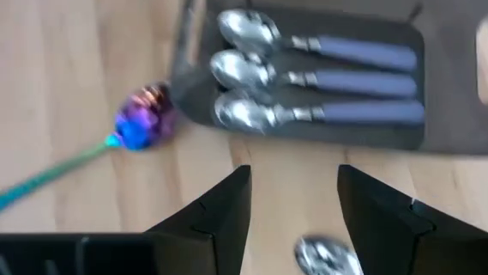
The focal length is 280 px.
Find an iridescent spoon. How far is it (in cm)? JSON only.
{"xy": [146, 116], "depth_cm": 19.9}
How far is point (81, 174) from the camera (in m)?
0.213
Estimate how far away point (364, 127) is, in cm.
22.6
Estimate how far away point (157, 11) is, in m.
0.245
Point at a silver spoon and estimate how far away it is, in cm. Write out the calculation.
Location: (249, 29)
Edges: (219, 26), (411, 70)
Size in the image = sqrt((411 - 219)^2 + (70 - 26)^2) = 197 px
Actual size: about 16.4 cm
Depth = focal length * actual size / size in the image = 280 * 16.4 / 197 = 23.3 cm
